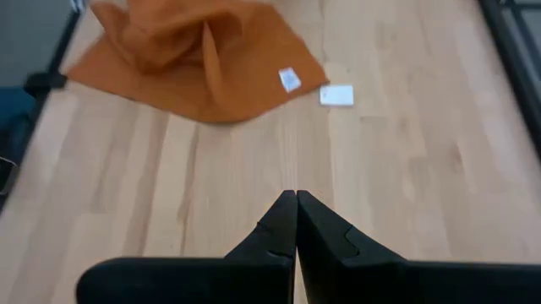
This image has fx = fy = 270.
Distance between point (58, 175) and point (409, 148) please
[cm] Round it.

48 centimetres.

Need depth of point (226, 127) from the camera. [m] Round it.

0.40 metres.

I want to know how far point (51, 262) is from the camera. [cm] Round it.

33 centimetres.

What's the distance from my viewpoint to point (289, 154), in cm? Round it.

38 centimetres.

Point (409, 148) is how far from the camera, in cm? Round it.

39 centimetres.

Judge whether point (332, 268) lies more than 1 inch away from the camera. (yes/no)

Yes.

